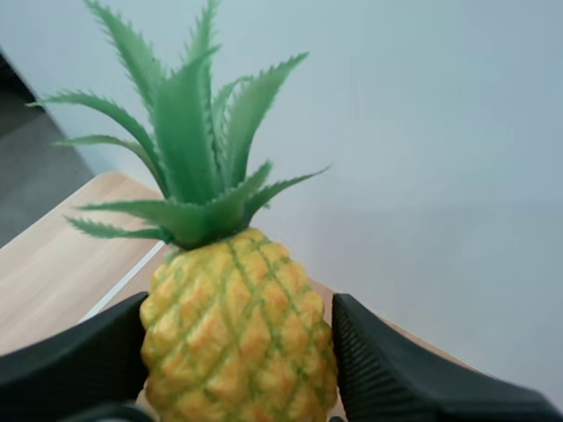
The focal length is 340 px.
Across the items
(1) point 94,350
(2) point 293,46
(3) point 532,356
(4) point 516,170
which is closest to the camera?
(1) point 94,350

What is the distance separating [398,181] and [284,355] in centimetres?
22.1

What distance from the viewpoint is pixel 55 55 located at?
0.457 meters

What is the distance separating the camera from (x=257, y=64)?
27.5 centimetres

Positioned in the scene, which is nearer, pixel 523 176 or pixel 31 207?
pixel 523 176

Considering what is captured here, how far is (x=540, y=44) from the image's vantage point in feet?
0.538

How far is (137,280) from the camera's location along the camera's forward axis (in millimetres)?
520

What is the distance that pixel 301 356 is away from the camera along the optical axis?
0.094 m

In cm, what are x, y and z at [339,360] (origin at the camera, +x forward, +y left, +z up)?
(10.4, -1.7, -4.5)

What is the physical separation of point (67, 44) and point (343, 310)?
49.2 cm

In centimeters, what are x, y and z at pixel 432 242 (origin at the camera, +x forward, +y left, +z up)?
(30.9, -13.5, -2.5)

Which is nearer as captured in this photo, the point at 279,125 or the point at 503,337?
the point at 279,125

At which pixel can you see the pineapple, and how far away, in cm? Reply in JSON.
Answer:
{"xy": [238, 336], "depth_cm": 8.7}

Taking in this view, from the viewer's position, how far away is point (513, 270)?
0.278 metres

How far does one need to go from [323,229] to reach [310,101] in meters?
0.166

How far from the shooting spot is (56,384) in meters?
0.070

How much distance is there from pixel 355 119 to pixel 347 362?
0.663 ft

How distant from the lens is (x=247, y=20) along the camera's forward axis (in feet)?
0.817
